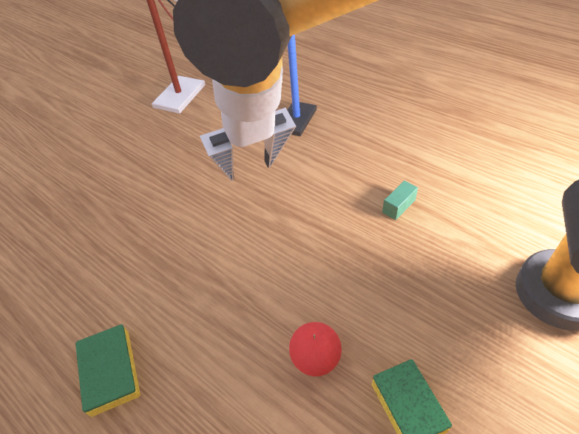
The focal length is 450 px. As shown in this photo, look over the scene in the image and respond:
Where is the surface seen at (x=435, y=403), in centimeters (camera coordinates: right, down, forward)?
(18.1, 23.1, 55.4)

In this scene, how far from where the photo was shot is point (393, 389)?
1.865 ft

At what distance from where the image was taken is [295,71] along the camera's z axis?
87.9 cm

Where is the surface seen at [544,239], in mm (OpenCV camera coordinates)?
(419, 36, 736)

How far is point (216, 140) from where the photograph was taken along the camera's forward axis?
0.539m

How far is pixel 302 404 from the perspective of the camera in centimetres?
59.6

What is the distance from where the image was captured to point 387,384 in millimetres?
573

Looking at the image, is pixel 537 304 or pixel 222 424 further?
pixel 537 304

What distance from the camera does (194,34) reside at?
36.8cm

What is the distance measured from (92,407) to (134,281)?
21.1 centimetres

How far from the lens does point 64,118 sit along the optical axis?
1.048 m

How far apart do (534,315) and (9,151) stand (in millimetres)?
1068

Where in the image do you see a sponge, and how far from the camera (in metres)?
[410,403], 0.556 metres

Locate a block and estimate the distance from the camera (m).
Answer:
(399, 199), 0.767 m

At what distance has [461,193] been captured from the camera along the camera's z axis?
31.98 inches

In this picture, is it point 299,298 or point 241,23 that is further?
point 299,298

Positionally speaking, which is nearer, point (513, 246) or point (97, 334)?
point (97, 334)

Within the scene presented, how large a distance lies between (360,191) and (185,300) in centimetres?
37.0

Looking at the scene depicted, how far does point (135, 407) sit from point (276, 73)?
478 millimetres
